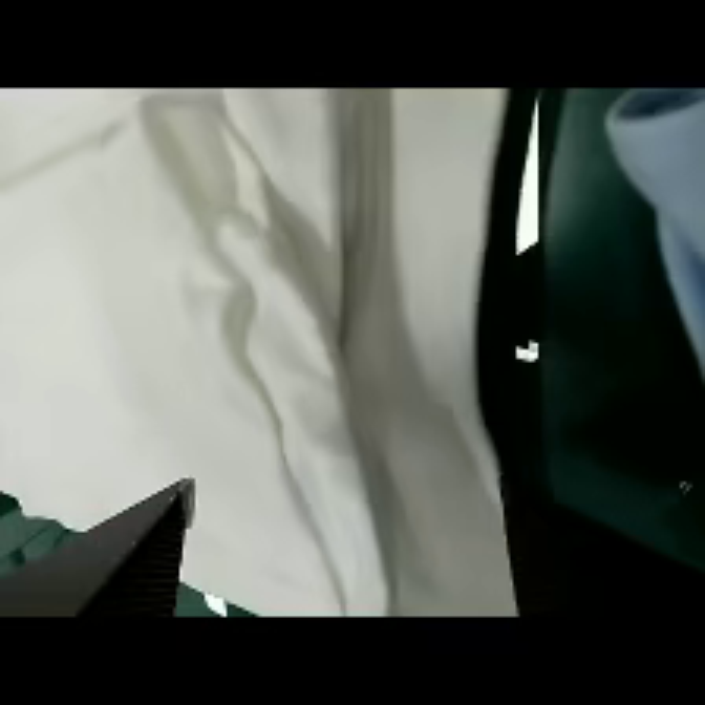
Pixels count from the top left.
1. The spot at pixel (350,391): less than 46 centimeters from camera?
Yes.
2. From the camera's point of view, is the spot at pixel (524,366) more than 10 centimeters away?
Yes.
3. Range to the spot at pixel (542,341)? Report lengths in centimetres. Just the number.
16.1
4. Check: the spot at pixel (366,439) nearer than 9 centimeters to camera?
No.
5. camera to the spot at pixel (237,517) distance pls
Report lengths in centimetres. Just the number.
25.3
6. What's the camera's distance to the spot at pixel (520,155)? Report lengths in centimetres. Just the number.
14.4
